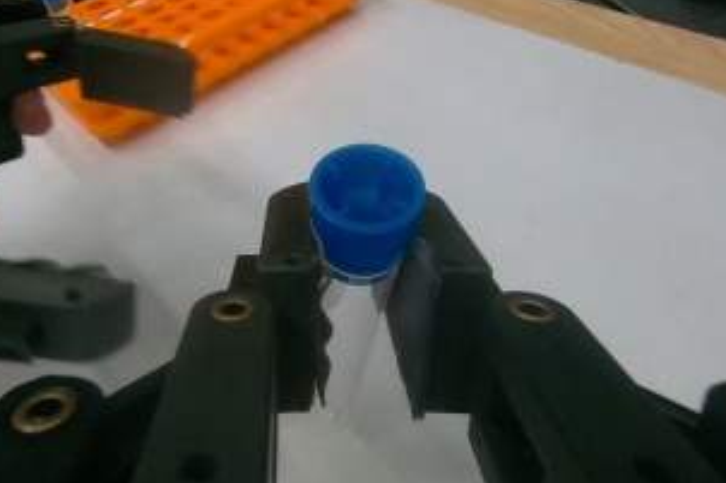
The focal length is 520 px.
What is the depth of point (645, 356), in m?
0.204
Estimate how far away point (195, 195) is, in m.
0.301
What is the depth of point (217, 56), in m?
0.365
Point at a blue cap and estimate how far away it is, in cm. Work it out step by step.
Location: (369, 210)
Endpoints: (337, 278), (381, 146)
Size in the image = sqrt((381 - 337)^2 + (278 - 146)^2) = 139 px
Real size ≈ 2.4 cm
Distance = focal length * real size / size in the image = 520 * 2.4 / 139 = 9.0 cm
